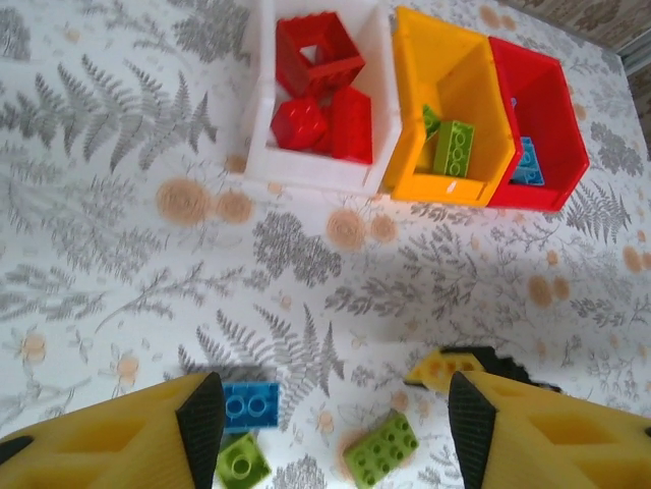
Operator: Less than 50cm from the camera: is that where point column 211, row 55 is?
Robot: Yes
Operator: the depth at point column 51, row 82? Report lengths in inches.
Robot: 11.8in
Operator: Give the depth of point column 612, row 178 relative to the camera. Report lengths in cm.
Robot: 60.5cm
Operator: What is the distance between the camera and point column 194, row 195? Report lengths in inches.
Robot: 12.7in
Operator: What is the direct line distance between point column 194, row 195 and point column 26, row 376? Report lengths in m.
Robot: 0.166m
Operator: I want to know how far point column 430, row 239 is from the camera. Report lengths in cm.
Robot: 41.7cm
